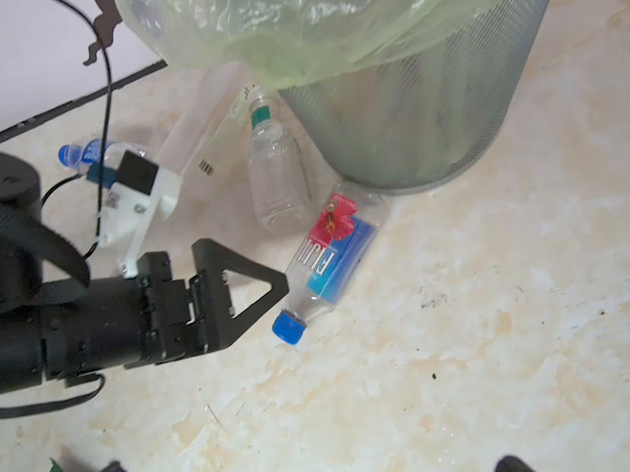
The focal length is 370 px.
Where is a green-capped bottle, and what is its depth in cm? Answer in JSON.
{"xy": [276, 178], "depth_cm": 39.9}
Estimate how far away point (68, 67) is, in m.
0.598
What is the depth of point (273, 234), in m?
0.446
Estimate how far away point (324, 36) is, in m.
0.158
